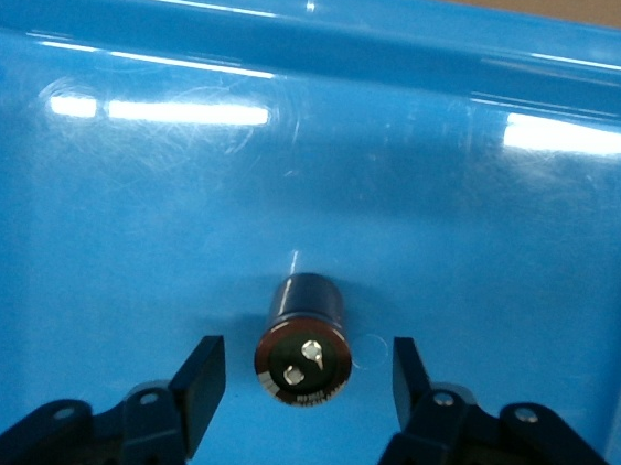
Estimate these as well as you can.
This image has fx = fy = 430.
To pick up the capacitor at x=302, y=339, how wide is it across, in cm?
Approximately 2.7 cm.

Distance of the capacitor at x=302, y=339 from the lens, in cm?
Approximately 13.1 cm.

